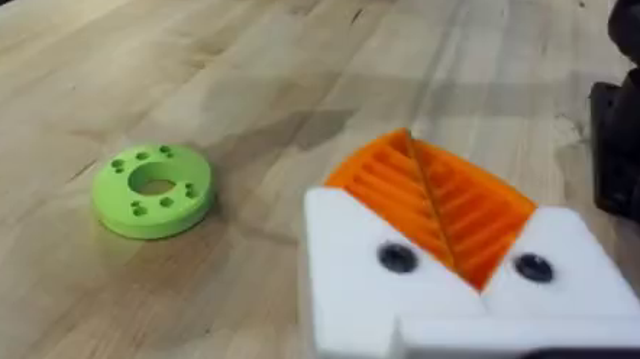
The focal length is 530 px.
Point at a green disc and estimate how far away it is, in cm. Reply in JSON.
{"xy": [154, 193], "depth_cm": 40.4}
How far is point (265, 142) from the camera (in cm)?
46.5
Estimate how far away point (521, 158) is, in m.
0.461
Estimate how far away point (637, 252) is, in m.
0.378
